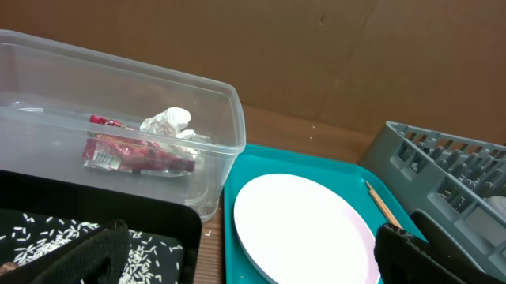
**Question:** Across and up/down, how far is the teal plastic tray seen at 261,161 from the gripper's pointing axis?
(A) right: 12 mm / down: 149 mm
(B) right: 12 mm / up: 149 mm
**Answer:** (A)

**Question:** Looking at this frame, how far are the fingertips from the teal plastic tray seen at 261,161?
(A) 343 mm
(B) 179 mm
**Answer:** (A)

